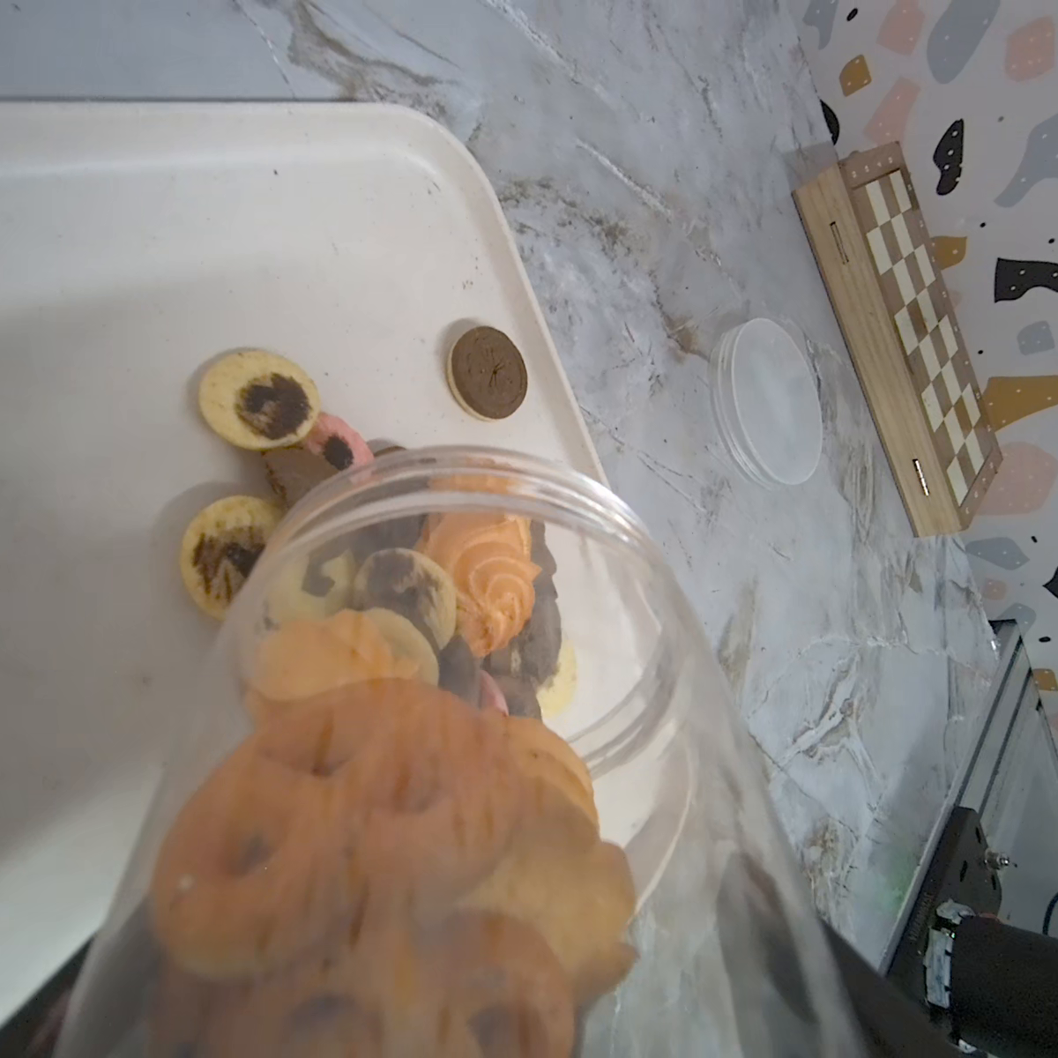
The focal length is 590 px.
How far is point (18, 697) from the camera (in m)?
0.127
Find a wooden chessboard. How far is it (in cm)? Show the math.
Position in the image: (859, 204)
Edges: (843, 161), (965, 527)
Apparent size = √((965 - 843)² + (527 - 161)²) = 386 px
True size ≈ 23.3 cm
Depth = focal length · true size / apparent size = 590 · 23.3 / 386 = 35.6 cm
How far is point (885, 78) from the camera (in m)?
0.440
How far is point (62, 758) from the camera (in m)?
0.130
